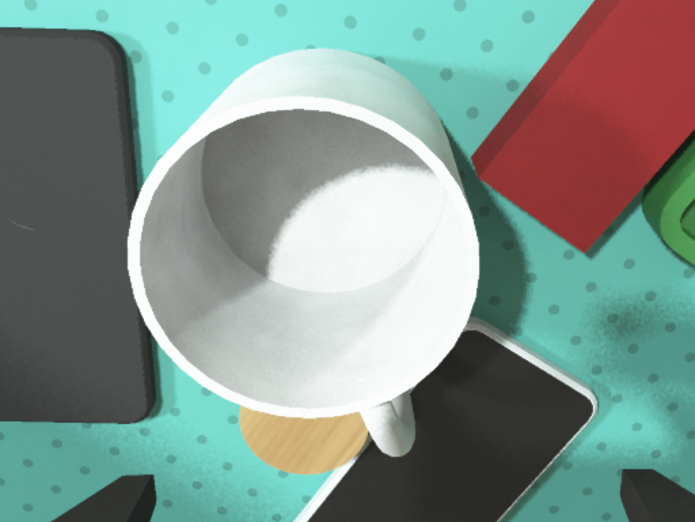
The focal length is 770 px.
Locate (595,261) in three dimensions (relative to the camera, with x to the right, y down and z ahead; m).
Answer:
(0.091, 0.000, 0.279)

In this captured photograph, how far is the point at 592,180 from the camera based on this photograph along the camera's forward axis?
242 millimetres

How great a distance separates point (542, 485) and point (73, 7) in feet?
0.830

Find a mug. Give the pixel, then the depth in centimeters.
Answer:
[310,244], 27.6 centimeters

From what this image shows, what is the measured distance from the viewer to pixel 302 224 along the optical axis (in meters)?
0.273

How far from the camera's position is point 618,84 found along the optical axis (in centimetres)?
23.0

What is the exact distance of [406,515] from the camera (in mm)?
319

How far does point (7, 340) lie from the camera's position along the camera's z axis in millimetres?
292

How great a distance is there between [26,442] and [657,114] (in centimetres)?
26.8

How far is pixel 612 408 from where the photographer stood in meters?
0.304

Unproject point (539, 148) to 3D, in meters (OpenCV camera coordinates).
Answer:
(0.061, -0.035, 0.239)

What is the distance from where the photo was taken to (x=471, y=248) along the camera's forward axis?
0.643ft

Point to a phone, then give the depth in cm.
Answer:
[33,218], 27.2 cm

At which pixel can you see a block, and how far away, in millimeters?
(635, 76), 229 millimeters

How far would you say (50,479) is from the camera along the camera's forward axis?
32.8 cm

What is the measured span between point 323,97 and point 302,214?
9.2 cm
